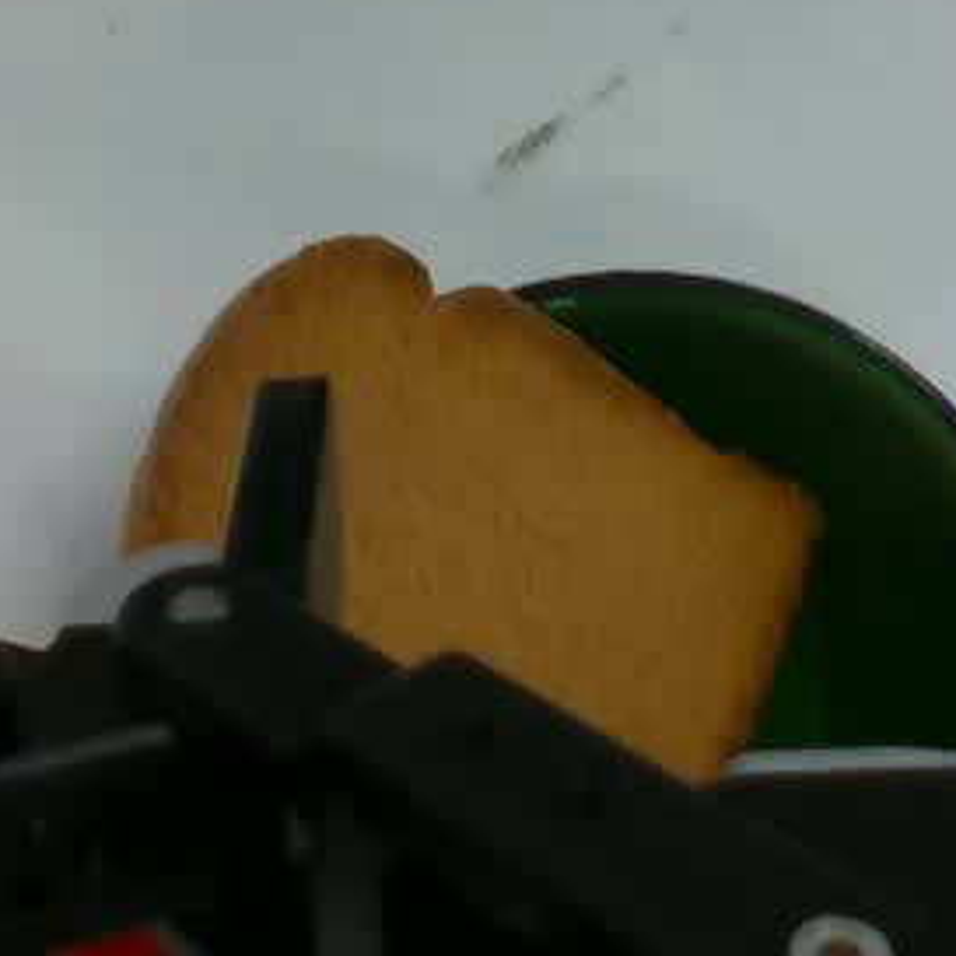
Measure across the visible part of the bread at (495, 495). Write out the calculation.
Physical size ≈ 13.1 cm
Endpoints: (188, 364), (790, 621)
Size in the image = sqrt((790 - 188)^2 + (621 - 364)^2) = 655 px
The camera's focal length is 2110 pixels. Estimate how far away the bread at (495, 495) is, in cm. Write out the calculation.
Distance from the camera = focal length * physical size / size in the image = 2110 * 13.1 / 655 = 42.2 cm
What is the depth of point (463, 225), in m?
0.515
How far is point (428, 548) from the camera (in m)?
0.403
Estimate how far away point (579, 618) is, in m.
0.397
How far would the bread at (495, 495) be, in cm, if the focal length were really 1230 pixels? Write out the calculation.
Distance from the camera = focal length * physical size / size in the image = 1230 * 13.1 / 655 = 24.6 cm
